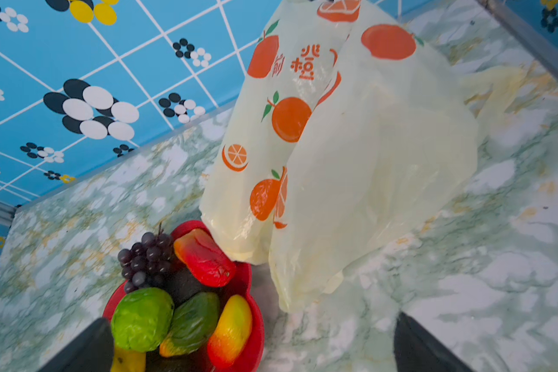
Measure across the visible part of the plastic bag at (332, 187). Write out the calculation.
Real size ≈ 23.1 cm
Opposite edges: (279, 303), (405, 30)
Size in the image = √((405 − 279)² + (303 − 30)²) = 301 px
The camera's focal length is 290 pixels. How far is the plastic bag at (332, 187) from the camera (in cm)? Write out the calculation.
Depth = focal length × real size ÷ size in the image = 290 × 23.1 ÷ 301 = 22.3 cm
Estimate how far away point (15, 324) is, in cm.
57.3
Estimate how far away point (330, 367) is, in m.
0.308
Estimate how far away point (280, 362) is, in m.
0.332
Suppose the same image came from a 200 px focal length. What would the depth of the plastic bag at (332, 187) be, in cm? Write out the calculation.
Depth = focal length × real size ÷ size in the image = 200 × 23.1 ÷ 301 = 15.3 cm
